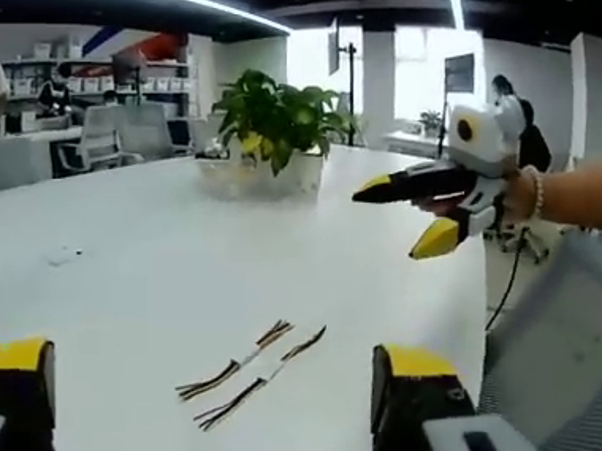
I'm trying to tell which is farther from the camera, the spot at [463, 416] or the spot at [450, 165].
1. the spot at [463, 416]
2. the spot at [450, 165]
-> 2. the spot at [450, 165]
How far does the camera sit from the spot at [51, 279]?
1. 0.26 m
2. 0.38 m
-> 2. 0.38 m
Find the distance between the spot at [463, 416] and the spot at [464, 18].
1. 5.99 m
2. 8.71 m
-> 1. 5.99 m
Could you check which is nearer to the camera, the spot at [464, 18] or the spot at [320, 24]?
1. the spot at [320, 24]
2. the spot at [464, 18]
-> 2. the spot at [464, 18]
